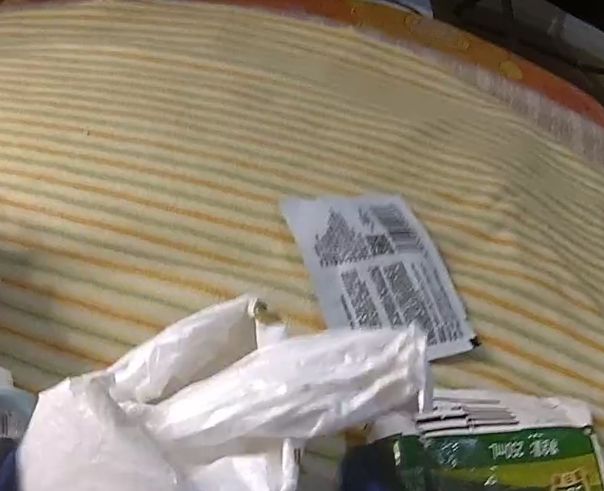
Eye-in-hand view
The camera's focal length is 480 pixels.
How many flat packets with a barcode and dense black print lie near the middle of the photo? Just one
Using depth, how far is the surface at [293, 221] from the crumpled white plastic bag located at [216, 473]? 12 centimetres.
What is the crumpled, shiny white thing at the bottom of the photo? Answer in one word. Bag
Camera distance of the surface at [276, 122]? 23 centimetres.
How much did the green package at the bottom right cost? Can't tell from the photo
